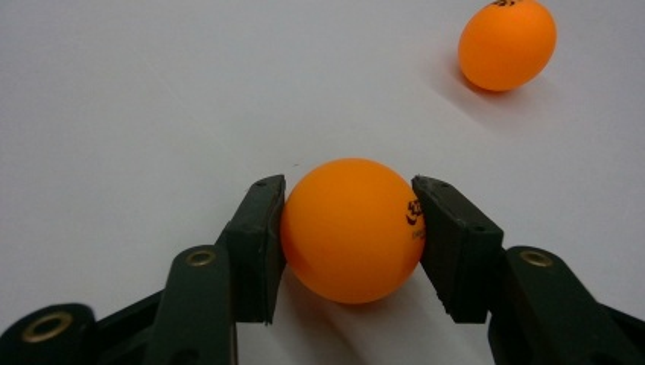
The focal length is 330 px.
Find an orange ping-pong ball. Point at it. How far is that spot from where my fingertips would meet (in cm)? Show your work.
Where the fingertips would meet: at (348, 201), depth ≈ 11.2 cm
Orange ping-pong ball: at (352, 225), depth ≈ 6.8 cm
Ahead = object depth − fingertip depth = 6.8 − 11.2 = -4.4 cm
Right of the fingertips ≈ -0.3 cm
Down from the fingertips ≈ 0.2 cm
Straight-line distance = √(ahead² + right² + down²) = √((-4.4)² + (-0.3)² + 0.2²) = 4.4 cm
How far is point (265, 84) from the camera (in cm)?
15.6
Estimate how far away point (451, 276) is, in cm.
7.0
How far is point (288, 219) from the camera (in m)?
0.077
